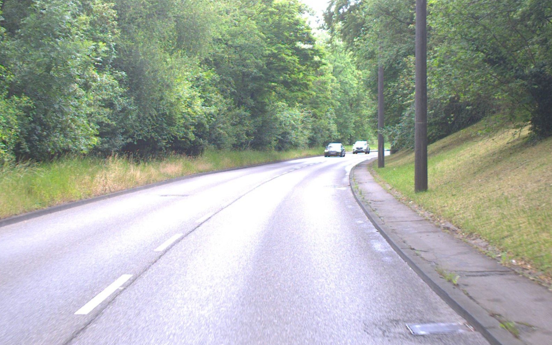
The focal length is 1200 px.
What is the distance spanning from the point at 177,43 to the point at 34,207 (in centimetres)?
2177

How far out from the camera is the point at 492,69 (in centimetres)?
3021

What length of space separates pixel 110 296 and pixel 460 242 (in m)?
6.86

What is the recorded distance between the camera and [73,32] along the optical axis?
3321 centimetres

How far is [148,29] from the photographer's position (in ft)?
143

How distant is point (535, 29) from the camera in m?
30.9

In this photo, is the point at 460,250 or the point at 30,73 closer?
the point at 460,250

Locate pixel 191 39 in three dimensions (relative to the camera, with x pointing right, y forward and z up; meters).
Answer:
(-3.26, 46.39, 5.11)

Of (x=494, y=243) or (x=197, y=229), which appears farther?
(x=197, y=229)

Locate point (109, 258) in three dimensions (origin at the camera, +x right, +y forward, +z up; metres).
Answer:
(-2.15, 15.51, -1.10)

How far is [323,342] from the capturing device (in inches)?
369

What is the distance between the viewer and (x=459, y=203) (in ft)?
77.7

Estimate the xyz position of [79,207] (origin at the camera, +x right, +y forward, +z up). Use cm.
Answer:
(-440, 2684, -79)

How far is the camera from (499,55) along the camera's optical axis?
1279 inches

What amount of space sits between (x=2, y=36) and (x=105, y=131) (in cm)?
955

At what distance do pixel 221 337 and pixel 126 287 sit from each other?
9.90 ft

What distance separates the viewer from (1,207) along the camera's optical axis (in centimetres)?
2097

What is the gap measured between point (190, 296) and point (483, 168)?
68.6 feet

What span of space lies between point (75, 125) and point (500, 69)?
11.1 meters

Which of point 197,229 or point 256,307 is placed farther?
point 197,229

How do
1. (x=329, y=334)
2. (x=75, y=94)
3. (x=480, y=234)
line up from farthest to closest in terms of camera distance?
1. (x=75, y=94)
2. (x=480, y=234)
3. (x=329, y=334)

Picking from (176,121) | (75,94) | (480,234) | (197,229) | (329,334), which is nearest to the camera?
(329,334)

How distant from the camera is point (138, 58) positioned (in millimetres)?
43647
